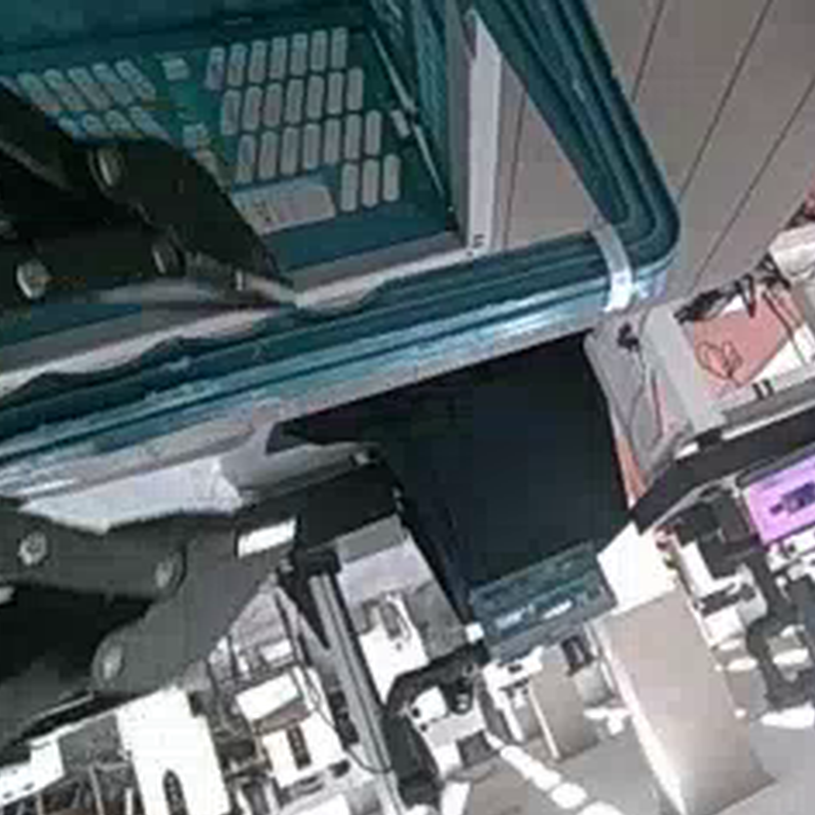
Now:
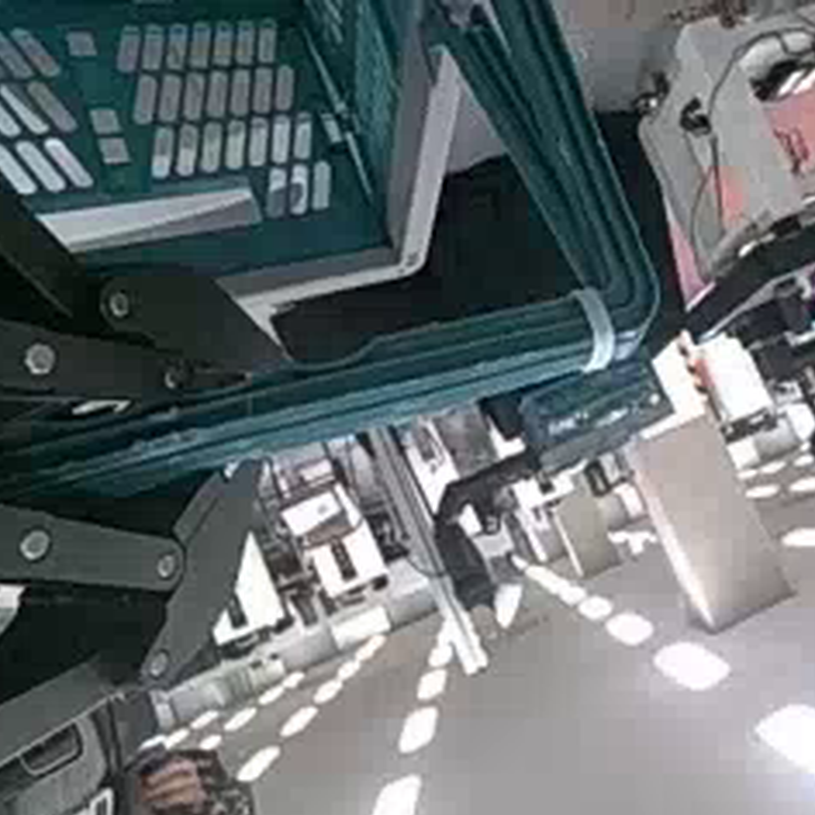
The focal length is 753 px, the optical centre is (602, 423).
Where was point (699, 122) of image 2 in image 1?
[632, 342]
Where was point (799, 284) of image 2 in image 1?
[726, 488]
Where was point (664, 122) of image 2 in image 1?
[605, 340]
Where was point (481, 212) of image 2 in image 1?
[439, 417]
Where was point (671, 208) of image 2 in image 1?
[615, 415]
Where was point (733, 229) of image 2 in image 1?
[668, 435]
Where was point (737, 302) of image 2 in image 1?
[670, 503]
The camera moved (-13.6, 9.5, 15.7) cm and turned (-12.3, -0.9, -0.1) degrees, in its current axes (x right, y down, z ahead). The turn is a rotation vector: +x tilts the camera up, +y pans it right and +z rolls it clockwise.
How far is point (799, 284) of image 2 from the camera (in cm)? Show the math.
Same point in image 1: (726, 488)
Lens distortion: small
Without the rotation = (726, 488) rotated by (12.3, 0.9, 0.1) degrees = (739, 326)
Disparity in x = 739 − 799 = -60 px
Pixels from centre = 739 − 602 = 137 px
Depth = (focal length × move right − pixels from centre × move ahead) / disparity = (753 × (-13.6) − 137 × 15.7) / (-60) = (-10240.8 − 2150.9) / (-60) = -12391.7 / (-60) = 206.5 cm
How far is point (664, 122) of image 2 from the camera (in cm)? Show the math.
Same point in image 1: (605, 340)
Lens distortion: small
Without the rotation = (605, 340) rotated by (12.3, 0.9, 0.1) degrees = (618, 170)
Disparity in y = 170 − 122 = 48 px
Pixels from centre = 170 − 423 = -253 px
Depth = (focal length × move down − pixels from centre × move ahead) / disparity = (753 × 9.5 − (-253) × 15.7) / 48 = (7153.5 − (-3972.1)) / 48 = 11125.6 / 48 = 231.8 cm
